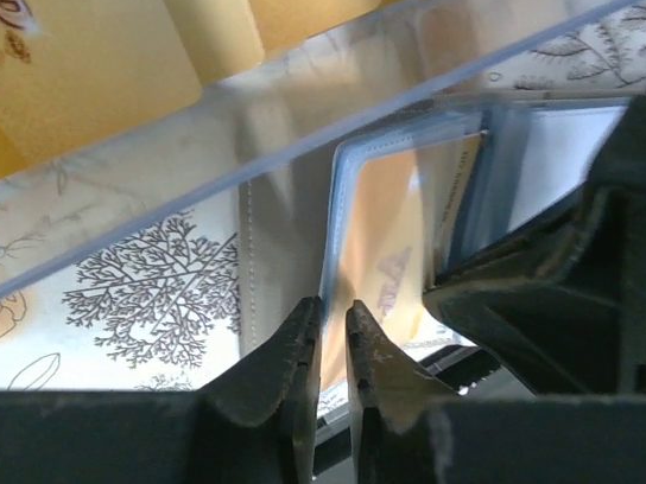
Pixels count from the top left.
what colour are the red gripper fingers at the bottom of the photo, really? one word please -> black
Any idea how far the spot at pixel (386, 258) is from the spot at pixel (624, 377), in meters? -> 0.082 meters
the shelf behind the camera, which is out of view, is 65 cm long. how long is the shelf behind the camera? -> the shelf is 65 cm long.
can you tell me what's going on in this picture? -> a dark gripper is closing around the edge of a clear plastic sleeve or holder with an orange-tan card in it, over a white surface printed with plant-like drawings.
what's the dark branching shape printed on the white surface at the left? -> a branching plant-like drawing
